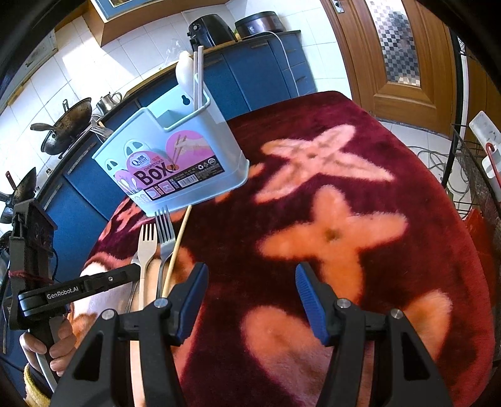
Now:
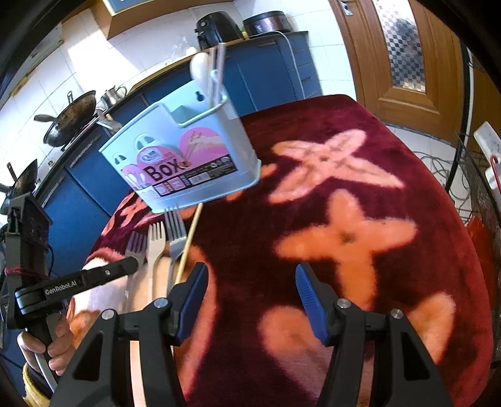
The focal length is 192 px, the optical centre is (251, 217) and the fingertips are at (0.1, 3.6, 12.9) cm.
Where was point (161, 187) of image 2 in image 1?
[152, 190]
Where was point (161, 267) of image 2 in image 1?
[152, 269]
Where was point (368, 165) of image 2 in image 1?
[356, 159]
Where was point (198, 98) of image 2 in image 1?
[184, 101]
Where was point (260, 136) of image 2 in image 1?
[251, 137]
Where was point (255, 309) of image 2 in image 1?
[239, 310]
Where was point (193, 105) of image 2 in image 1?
[180, 109]
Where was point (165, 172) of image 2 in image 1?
[155, 176]
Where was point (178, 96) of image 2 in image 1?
[165, 101]
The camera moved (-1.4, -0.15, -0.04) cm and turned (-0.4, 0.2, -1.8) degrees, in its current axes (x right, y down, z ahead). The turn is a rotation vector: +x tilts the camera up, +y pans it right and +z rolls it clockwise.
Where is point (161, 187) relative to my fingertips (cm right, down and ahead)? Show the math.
Match in image 1: (152, 190)
Lens distortion: too large to triangulate
Depth ≈ 23.7 cm
Right of the camera ≈ -12.1 cm
Down from the camera ≈ -4.1 cm
Offset = (right, down, depth) - fingertips = (-12.1, -4.1, 23.7) - (0.1, 3.6, 12.9) = (-12.2, -7.7, 10.8) cm
Between the fingers? no
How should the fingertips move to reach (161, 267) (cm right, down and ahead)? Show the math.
Match in image 1: (152, 269)
Lens distortion: too large to triangulate
Depth ≈ 18.7 cm
Right of the camera ≈ -9.8 cm
Down from the camera ≈ 5.5 cm
Offset = (right, down, depth) - fingertips = (-9.8, 5.5, 18.7) - (0.1, 3.6, 12.9) = (-9.9, 1.9, 5.8) cm
Between the fingers? no
